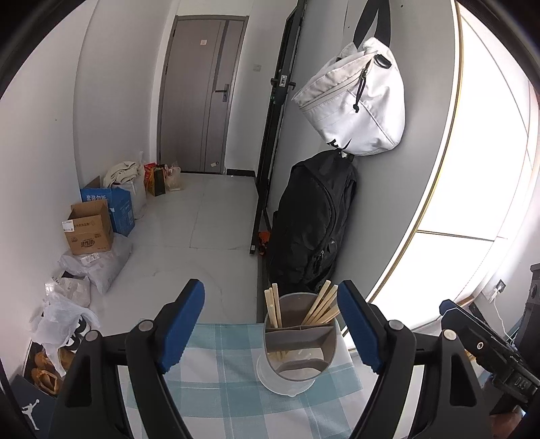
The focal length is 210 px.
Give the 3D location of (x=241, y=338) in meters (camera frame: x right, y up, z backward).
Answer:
(-0.058, -0.222, -0.386)

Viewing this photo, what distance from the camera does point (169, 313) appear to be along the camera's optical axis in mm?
78

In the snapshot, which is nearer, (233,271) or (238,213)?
(233,271)

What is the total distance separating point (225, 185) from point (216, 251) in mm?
1094

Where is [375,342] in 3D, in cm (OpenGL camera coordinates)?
(4.1, -4.4, -6.5)

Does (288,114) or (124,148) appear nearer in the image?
(288,114)

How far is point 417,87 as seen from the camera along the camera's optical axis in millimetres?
262

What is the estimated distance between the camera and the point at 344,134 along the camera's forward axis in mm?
378

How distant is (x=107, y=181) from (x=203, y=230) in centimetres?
78.3

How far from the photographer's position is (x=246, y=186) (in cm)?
220.7

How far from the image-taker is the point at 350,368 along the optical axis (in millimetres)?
341

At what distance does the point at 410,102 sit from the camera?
0.953 feet

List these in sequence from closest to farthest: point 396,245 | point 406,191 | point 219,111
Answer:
point 406,191 < point 396,245 < point 219,111

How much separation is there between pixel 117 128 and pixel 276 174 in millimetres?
1352

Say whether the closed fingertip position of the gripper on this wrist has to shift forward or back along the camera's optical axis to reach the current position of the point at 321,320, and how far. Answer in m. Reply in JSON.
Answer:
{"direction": "forward", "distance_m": 0.157}

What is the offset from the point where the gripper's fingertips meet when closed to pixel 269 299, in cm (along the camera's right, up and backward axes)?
(0.0, -5.3, -12.5)

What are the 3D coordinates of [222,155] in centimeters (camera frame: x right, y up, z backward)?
(-55.9, 89.1, -231.4)

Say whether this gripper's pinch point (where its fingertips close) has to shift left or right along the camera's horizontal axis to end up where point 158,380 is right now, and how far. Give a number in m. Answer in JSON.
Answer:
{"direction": "left", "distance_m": 0.035}

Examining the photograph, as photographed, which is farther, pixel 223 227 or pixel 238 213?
pixel 238 213

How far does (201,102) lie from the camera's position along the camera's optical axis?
1.91m

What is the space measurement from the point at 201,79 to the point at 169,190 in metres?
1.30

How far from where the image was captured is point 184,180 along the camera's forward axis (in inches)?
81.92

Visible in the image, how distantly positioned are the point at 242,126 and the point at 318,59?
5.190ft

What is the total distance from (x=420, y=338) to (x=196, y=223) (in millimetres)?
1515

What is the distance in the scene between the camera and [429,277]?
0.48 metres

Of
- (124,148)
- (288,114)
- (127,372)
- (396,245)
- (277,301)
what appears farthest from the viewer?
(124,148)

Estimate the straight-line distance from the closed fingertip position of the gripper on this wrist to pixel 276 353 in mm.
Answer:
244
